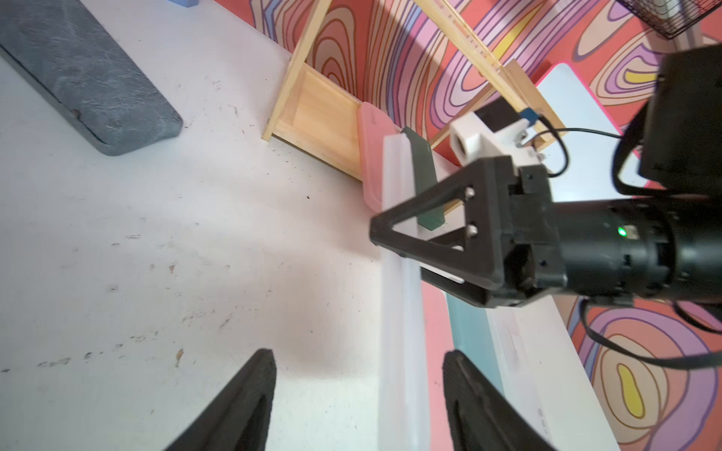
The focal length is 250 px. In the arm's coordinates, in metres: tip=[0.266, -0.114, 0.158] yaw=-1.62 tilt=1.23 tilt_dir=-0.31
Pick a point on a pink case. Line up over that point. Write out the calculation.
Pink case: pixel (373, 156)
Where the gripper would land: (248, 401)
Error right in the picture: about 0.090 m
Error up in the picture: about 0.287 m
Picture right, in the arm's axes = (cos(yaw), sin(yaw)) = (cos(-1.62), sin(-1.62)) = (-0.049, -0.999)
Picture up, in the arm's axes = (-sin(yaw), cos(yaw)) = (0.999, -0.049)
Move = error right * picture right + error up * picture up = 0.090 * (-0.049, -0.999) + 0.287 * (0.999, -0.049) = (0.282, -0.104) m
New position = tip + move = (0.266, -0.114) + (0.282, -0.104) = (0.548, -0.218) m
Distance to move = sqrt(0.282^2 + (-0.104)^2) = 0.301 m
Already lined up (within 0.02 m)? 0.301 >= 0.02, so no
